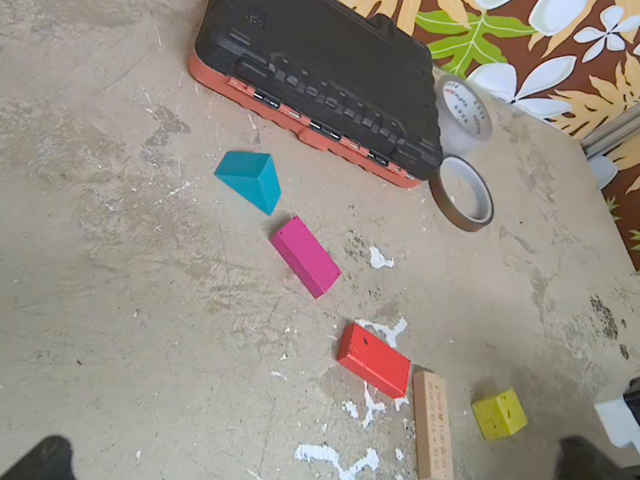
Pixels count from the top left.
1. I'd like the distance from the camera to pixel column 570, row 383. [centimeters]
56.1 centimeters.
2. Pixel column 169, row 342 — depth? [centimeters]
The depth is 32.6 centimeters.
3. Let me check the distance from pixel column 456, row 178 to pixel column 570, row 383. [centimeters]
Just about 24.7 centimeters.
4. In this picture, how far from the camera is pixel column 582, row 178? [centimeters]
83.3 centimeters or so.
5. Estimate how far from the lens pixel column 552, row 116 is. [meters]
0.882 meters from the camera.
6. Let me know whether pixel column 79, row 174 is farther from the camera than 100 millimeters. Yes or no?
yes
